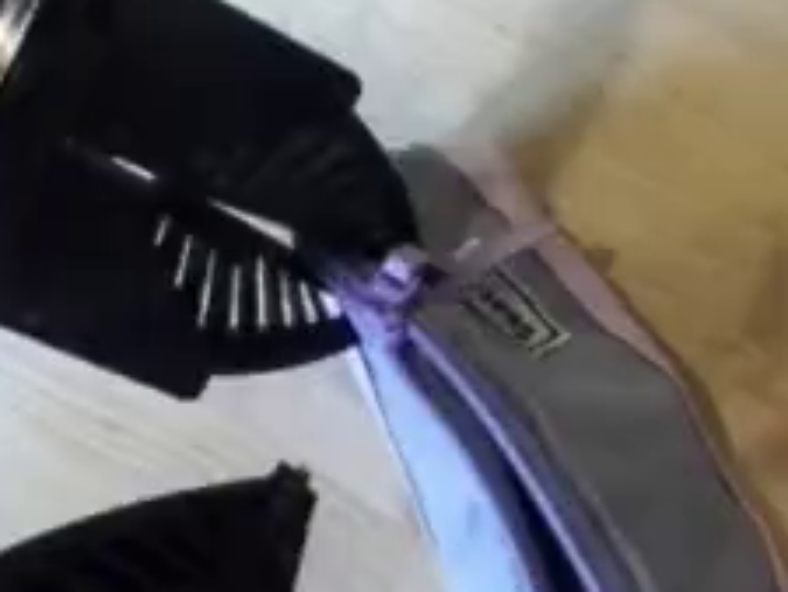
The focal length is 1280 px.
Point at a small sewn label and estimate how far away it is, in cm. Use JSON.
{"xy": [495, 303], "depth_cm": 32.5}
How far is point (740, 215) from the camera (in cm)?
39.6
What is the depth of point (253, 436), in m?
0.414
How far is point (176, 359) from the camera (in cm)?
30.0
